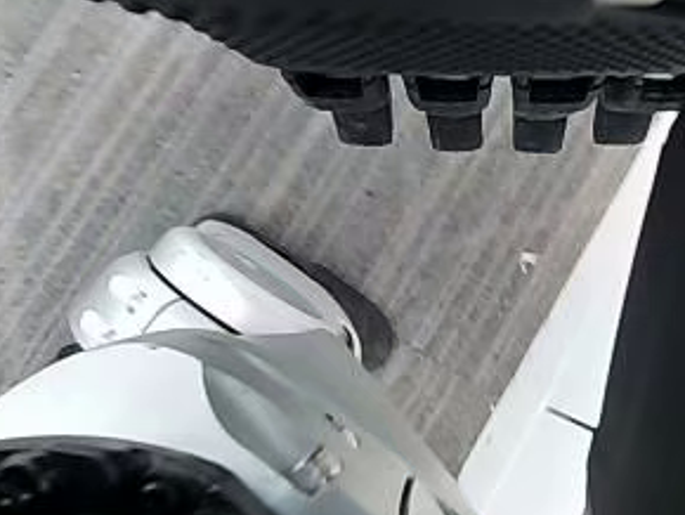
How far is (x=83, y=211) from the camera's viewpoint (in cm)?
60.1

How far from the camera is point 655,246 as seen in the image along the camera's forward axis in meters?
0.062

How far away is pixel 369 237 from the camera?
623 millimetres

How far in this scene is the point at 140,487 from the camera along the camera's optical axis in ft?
0.190

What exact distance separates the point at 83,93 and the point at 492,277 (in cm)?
36.4

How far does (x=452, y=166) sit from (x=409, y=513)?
559 mm

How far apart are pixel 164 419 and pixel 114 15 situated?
1.907ft

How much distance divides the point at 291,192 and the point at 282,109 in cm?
6.9

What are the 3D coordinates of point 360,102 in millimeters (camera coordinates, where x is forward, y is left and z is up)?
(119, -3, 26)

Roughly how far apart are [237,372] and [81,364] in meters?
0.017

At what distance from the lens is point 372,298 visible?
2.051 feet

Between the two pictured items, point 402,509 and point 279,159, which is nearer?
point 402,509

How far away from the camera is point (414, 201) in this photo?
0.626 m

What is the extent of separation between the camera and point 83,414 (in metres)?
0.077

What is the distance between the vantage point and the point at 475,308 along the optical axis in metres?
0.635

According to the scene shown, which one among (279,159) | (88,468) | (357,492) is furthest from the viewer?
(279,159)

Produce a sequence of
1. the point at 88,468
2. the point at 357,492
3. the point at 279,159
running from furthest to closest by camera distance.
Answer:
the point at 279,159, the point at 357,492, the point at 88,468

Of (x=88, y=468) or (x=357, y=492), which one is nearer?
(x=88, y=468)

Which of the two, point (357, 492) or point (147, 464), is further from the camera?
point (357, 492)

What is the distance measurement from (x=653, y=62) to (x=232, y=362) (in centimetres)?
5.7

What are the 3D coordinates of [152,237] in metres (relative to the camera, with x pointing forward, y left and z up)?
(0.608, 0.147, 0.016)

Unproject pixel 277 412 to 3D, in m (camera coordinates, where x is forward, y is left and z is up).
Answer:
(0.097, 0.008, -0.021)

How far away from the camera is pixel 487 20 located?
0.203ft
